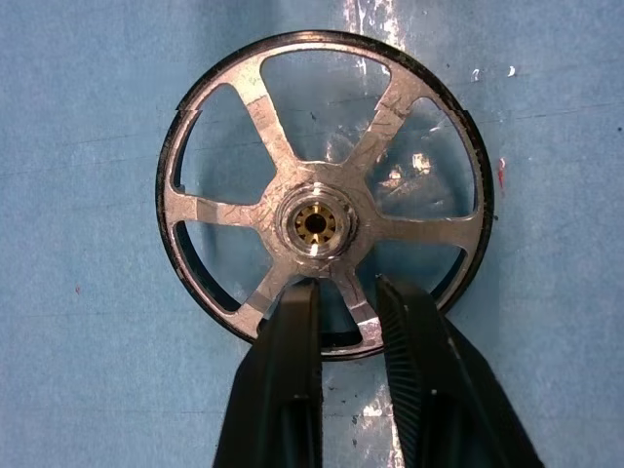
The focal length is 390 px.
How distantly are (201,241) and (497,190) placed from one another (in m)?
0.093

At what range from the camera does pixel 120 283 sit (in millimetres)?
135

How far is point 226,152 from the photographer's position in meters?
0.123

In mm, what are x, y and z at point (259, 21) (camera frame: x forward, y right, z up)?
(118, -17, 67)

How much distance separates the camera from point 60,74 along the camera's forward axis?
132 millimetres

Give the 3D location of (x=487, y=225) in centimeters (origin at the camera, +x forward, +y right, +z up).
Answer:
(9.6, 4.3, 0.3)

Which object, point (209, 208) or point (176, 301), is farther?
point (176, 301)

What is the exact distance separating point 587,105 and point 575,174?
1.9 cm

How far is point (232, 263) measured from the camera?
4.98 inches

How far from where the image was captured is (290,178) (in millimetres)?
94

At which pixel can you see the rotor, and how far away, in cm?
(325,190), 9.3 cm

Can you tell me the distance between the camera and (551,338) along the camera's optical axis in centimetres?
11.1

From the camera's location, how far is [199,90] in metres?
0.093

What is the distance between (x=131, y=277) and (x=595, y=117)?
151 mm

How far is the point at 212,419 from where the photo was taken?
0.441ft

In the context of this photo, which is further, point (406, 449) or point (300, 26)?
point (300, 26)

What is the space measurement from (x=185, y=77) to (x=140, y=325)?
8.6 cm

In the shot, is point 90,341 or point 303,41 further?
point 90,341
